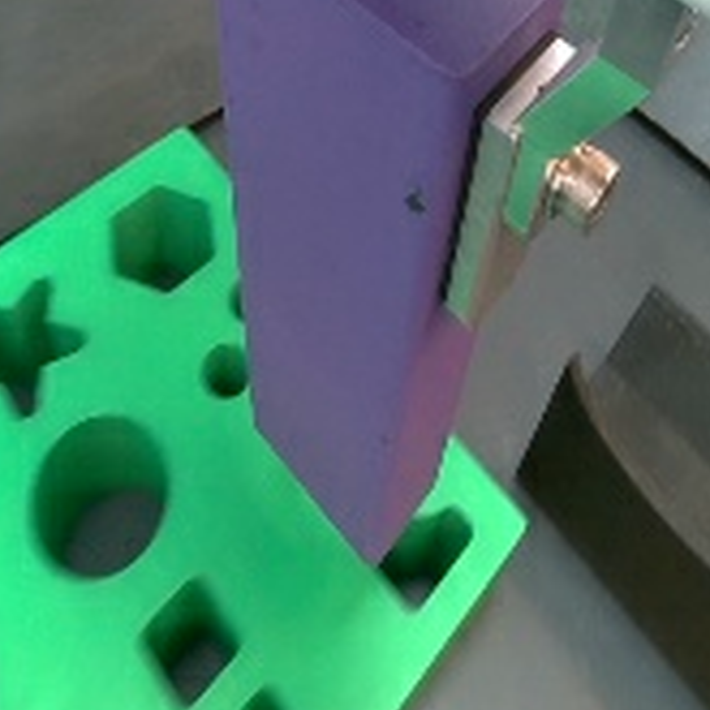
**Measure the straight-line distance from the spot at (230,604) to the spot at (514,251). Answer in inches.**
6.2 inches.

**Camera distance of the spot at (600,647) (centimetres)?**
30.6 centimetres.

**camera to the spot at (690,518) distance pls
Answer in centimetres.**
33.3 centimetres.

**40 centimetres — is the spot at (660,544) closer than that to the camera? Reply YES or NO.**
YES.

